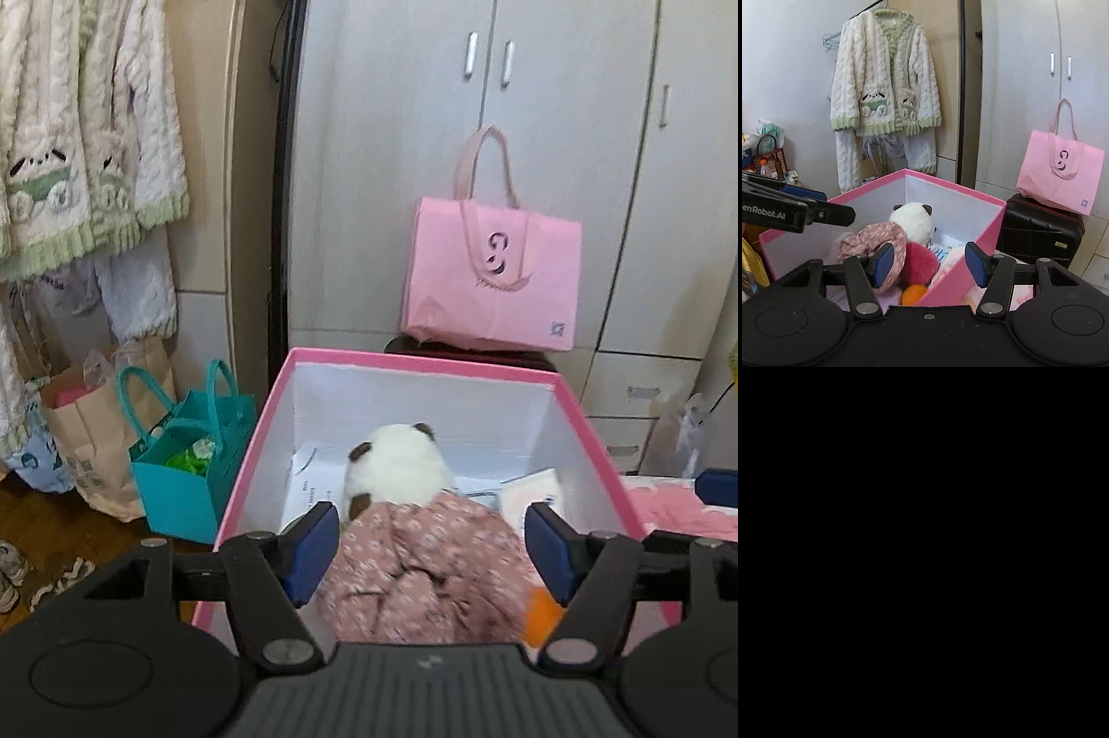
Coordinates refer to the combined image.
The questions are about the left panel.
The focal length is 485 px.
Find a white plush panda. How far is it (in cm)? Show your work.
Location: (397, 463)
Opposite edges: (348, 465), (447, 465)
Size in the image = 447 - 348 = 99 px
True size ~ 6.2 cm
Distance = focal length * true size / size in the image = 485 * 6.2 / 99 = 30.4 cm
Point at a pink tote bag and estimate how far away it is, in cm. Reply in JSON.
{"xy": [492, 278], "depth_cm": 85.8}
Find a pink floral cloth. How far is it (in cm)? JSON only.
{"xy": [427, 568], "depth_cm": 22.3}
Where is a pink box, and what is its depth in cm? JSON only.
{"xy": [269, 413], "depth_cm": 27.7}
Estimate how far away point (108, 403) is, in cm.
80.9
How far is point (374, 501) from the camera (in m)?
0.279
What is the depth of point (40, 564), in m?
0.852
